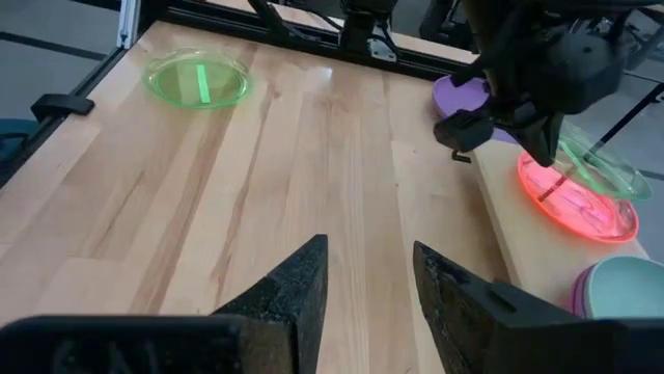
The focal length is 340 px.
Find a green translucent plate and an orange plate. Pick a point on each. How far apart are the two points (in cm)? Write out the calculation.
Green translucent plate: pixel (197, 78), depth ≈ 50.9 cm
Orange plate: pixel (598, 216), depth ≈ 41.6 cm
Offset in the image plane ≈ 57.4 cm
Depth offset = 50.9 - 41.6 = 9.3 cm
Total distance = sqrt(offset in the image plane^2 + depth offset^2) = sqrt(57.4^2 + 9.3^2) = 58.1 cm
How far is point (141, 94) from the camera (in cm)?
46.1
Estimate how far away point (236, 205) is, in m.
0.373
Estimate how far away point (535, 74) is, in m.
0.278
